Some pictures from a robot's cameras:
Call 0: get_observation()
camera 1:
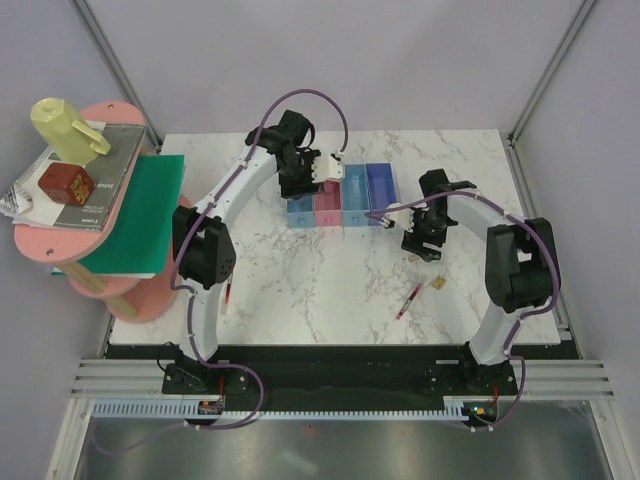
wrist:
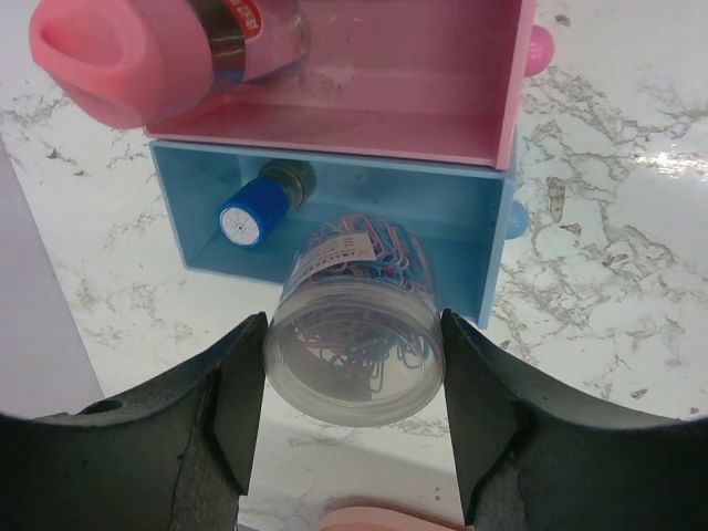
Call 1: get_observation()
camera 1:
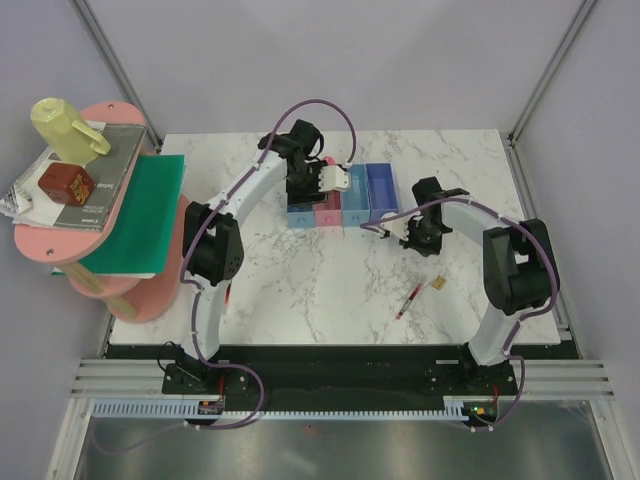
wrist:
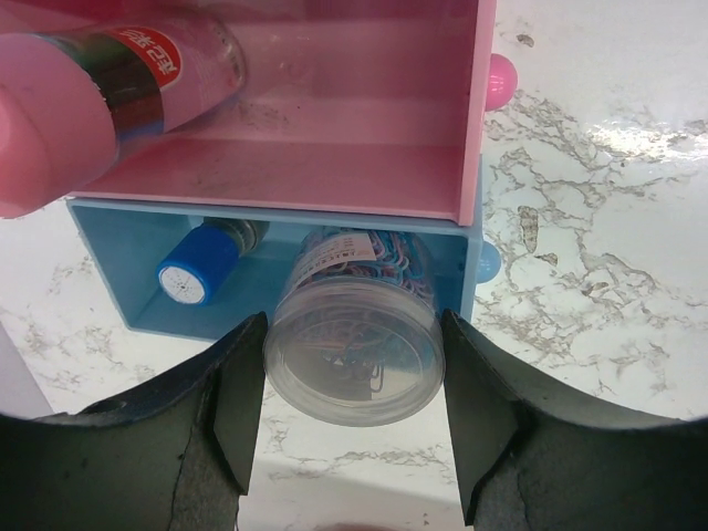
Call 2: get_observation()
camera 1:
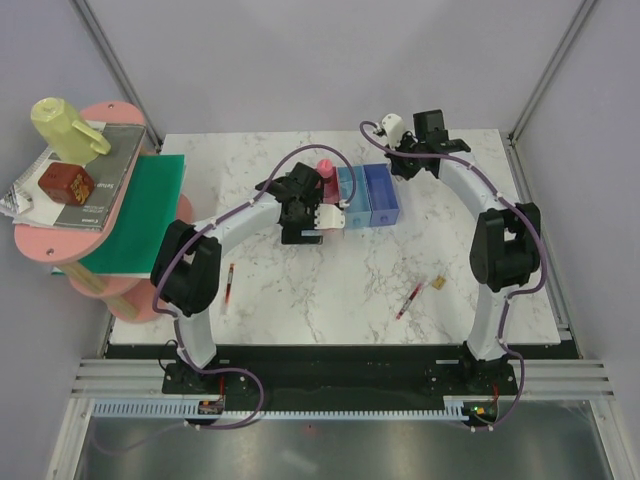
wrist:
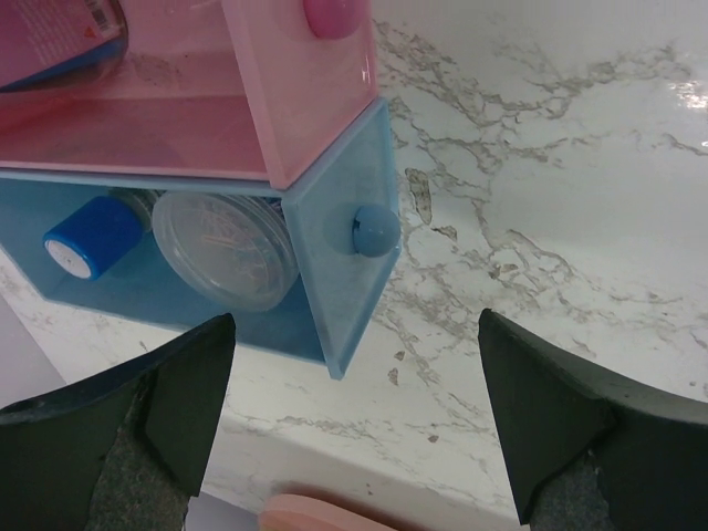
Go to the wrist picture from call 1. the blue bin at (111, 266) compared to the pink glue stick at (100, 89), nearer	pink glue stick
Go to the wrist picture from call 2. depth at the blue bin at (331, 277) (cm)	13.9
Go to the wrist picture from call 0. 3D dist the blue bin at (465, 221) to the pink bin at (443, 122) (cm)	6.3
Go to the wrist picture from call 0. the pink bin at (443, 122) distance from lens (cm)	21.3
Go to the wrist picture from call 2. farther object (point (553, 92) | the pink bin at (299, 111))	point (553, 92)
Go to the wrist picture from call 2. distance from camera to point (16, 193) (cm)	19.9
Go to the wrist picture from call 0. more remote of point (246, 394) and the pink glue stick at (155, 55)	pink glue stick at (155, 55)
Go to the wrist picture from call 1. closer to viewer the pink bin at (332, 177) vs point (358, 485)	pink bin at (332, 177)
